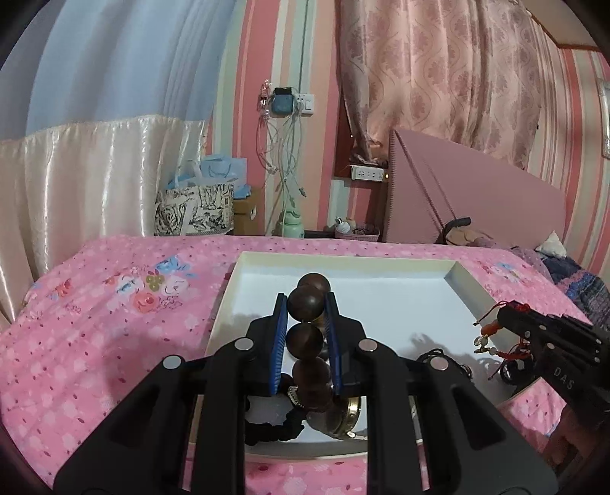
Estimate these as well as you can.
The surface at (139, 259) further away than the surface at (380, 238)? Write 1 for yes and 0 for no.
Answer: 0
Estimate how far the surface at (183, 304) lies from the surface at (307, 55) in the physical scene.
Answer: 100.7 cm
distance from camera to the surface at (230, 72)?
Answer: 76.1 cm
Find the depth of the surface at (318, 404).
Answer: 10.7 cm
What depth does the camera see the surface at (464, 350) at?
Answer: 19.9 cm
